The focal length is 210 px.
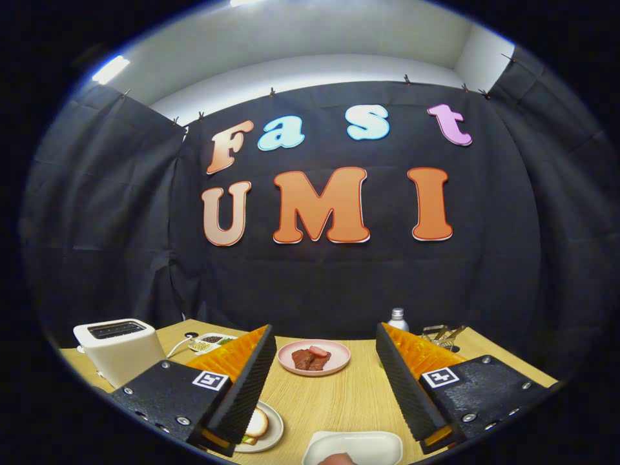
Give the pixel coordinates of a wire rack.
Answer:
[443, 334]

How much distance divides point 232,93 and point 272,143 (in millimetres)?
928

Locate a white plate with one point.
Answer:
[275, 431]

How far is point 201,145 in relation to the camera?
111.7cm

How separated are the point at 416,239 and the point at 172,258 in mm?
1206

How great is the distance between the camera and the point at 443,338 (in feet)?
1.231

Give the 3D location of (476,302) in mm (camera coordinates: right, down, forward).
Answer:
(628, 302, 581)

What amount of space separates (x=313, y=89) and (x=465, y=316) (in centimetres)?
147.2

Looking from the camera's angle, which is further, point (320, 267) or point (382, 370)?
point (320, 267)

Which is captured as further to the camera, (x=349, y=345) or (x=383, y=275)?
(x=383, y=275)

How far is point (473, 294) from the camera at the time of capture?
0.593m

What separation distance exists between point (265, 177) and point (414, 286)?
31.31 inches

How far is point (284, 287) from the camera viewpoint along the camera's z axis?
0.804m

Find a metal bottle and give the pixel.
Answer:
(398, 318)

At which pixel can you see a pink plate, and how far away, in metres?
(333, 365), 0.437 metres

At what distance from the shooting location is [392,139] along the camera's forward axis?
2.528 ft

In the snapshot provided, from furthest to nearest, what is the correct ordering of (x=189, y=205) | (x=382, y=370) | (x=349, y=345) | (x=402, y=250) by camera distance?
(x=189, y=205)
(x=402, y=250)
(x=349, y=345)
(x=382, y=370)

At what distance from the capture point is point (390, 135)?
777 millimetres

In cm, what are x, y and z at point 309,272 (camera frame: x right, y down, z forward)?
(-0.2, 17.0, 78.2)

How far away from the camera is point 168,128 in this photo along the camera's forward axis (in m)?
1.084

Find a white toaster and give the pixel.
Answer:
(117,349)

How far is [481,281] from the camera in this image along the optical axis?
58.9 cm

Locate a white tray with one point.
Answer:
(359, 444)
